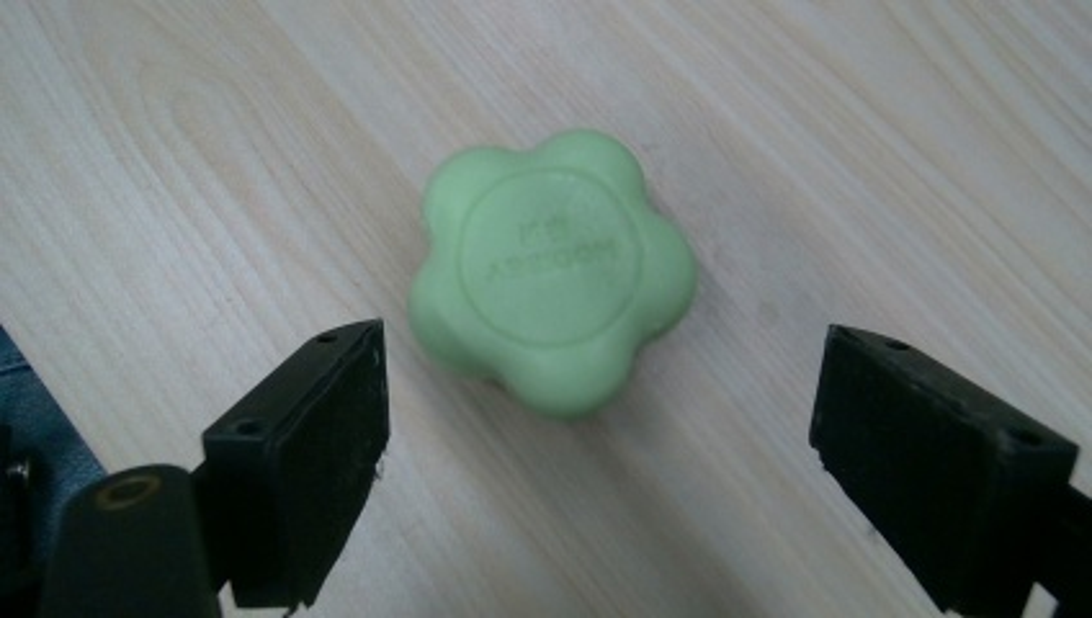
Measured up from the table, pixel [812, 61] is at 0.0 cm.
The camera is 15.0 cm above the table.
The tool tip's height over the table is 3.9 cm.
